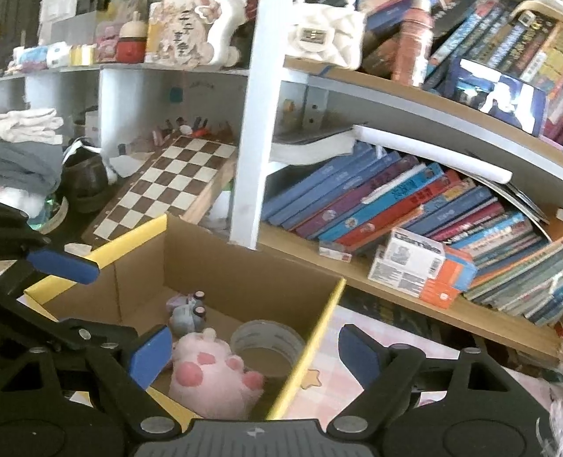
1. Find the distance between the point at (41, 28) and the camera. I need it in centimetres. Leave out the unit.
88.7
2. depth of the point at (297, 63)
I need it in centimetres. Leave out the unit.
40.2
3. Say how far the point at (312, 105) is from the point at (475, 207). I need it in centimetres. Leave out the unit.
39.2
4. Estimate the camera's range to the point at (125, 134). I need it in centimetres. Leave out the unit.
70.3
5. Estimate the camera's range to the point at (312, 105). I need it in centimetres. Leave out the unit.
66.3
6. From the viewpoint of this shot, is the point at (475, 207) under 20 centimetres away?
No
